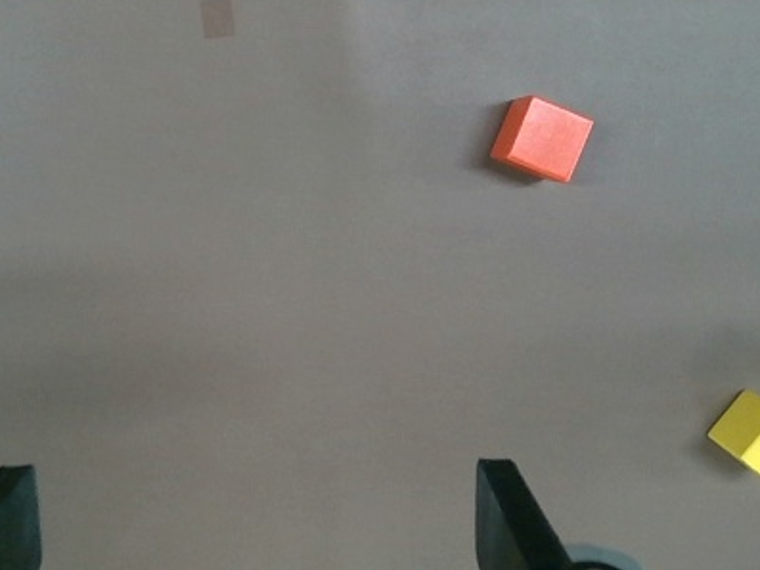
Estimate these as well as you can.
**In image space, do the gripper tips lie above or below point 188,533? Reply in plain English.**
The gripper tips appear above point 188,533 in the photo.

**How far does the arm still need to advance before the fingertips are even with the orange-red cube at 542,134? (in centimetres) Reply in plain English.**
Around 37.3 cm forward.

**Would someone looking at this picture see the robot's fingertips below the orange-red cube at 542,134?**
Yes.

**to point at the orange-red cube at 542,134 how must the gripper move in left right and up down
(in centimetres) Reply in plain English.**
17.7 cm to the right and 7.3 cm up to line up with the orange-red cube at 542,134.

